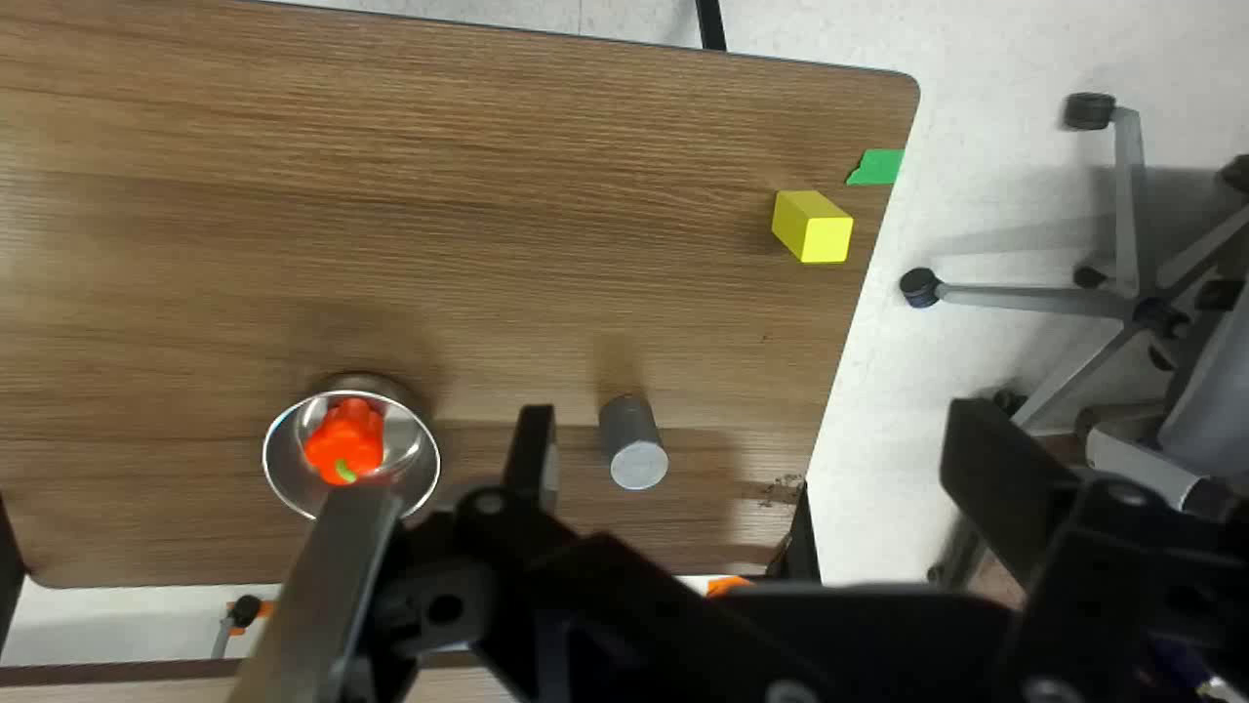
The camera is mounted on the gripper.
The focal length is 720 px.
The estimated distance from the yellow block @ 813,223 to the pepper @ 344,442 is 34.4 cm.
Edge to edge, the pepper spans 5.6 cm.
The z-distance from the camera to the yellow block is 46.0 cm.
